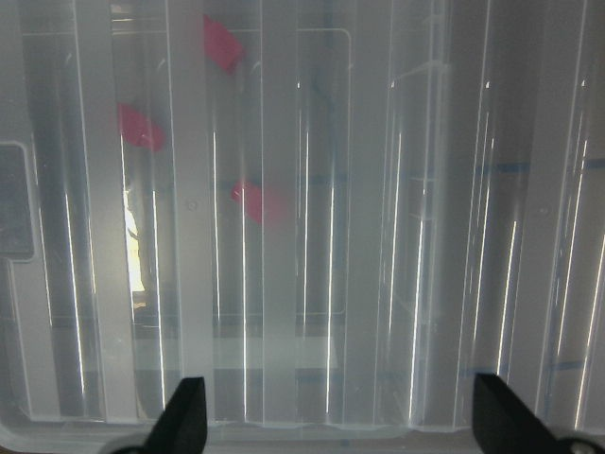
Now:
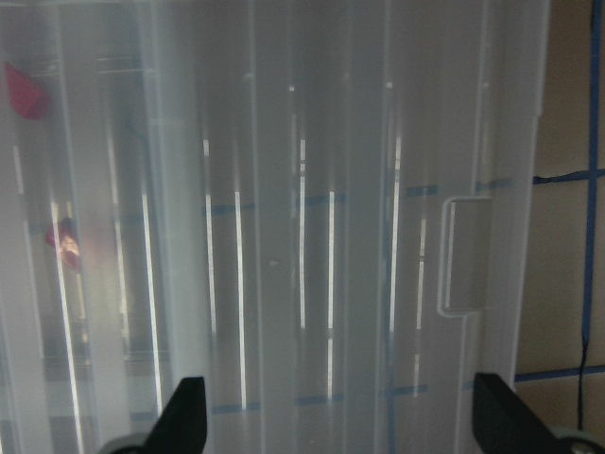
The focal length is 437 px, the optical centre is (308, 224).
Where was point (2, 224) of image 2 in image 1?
[189, 179]
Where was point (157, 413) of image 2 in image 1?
[324, 374]
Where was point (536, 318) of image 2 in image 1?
out of view
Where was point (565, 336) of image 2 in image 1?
out of view
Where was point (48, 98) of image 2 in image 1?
[245, 54]
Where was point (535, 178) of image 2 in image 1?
out of view
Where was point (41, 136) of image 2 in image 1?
[234, 92]
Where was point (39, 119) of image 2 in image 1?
[234, 74]
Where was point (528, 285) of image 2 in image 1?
out of view
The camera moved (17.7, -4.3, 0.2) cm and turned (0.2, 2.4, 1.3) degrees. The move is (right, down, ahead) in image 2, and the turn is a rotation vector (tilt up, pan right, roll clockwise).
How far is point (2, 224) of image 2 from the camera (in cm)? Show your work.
Same point in image 1: (189, 179)
Lens distortion: small
With the camera's turn undone = (189, 179) rotated by (-0.2, -2.4, -1.3) degrees = (168, 183)
Shift in x = 168 − 2 = 166 px
Pixels from centre = 168 − 308 = -140 px
Depth = (focal length × move right − pixels from centre × move ahead) ÷ shift = (437 × 17.7 − (-140) × 0.2) ÷ 166 = (7734.9 − (-28)) ÷ 166 = 7762.9 ÷ 166 = 46.8 cm
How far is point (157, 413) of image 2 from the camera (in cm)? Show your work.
Same point in image 1: (324, 374)
Lens distortion: small
With the camera's turn undone = (324, 374) rotated by (-0.2, -2.4, -1.3) degrees = (309, 375)
Shift in x = 309 − 157 = 152 px
Pixels from centre = 309 − 308 = 1 px
Depth = (focal length × move right − pixels from centre × move ahead) ÷ shift = (437 × 17.7 − 1 × 0.2) ÷ 152 = (7734.9 − 0.2) ÷ 152 = 7734.7 ÷ 152 = 50.9 cm
